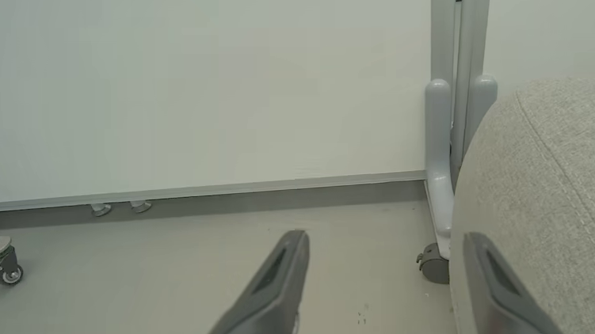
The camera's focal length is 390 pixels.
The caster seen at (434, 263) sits 20.4 in from the camera.
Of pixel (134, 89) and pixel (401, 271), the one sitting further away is pixel (134, 89).
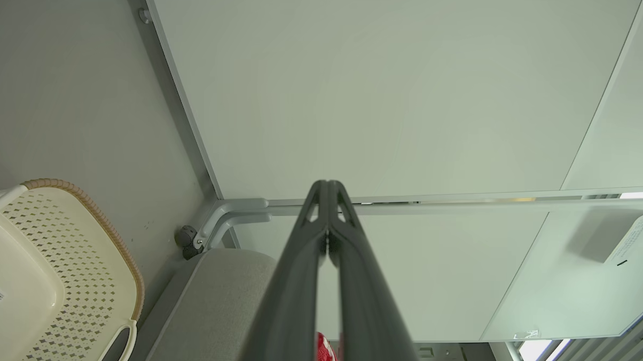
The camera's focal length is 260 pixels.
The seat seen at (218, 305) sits 23.6 in from the camera.
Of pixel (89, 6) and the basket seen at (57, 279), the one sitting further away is pixel (89, 6).
